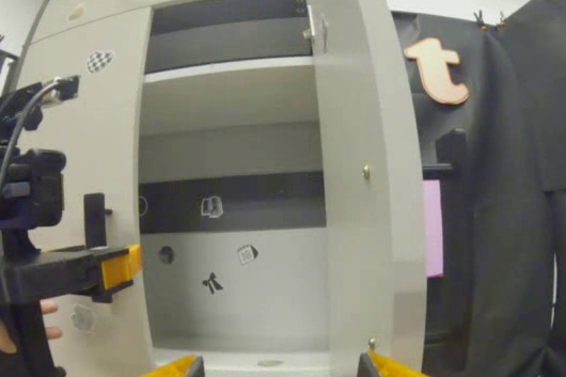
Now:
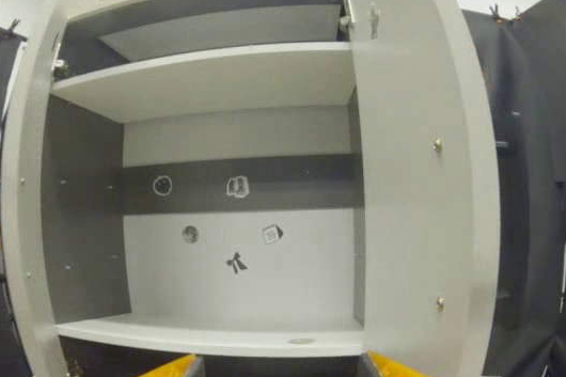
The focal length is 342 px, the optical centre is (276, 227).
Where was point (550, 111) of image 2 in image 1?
[536, 119]
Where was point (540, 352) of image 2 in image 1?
[532, 364]
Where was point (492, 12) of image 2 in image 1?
[476, 18]
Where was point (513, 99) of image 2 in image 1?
[498, 108]
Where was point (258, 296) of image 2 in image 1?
[233, 317]
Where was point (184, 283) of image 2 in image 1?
[160, 304]
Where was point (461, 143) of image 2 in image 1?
[384, 173]
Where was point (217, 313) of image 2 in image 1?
[192, 334]
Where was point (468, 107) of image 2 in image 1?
[389, 130]
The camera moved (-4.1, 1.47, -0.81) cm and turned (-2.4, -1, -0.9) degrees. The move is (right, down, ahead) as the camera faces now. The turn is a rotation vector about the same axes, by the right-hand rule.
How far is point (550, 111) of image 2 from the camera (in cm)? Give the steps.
Match in image 1: (536, 119)
Lens distortion: too large to triangulate
Estimated depth ≈ 79.0 cm
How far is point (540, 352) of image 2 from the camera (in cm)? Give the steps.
Match in image 1: (532, 364)
Lens distortion: too large to triangulate
Estimated depth ≈ 86.2 cm
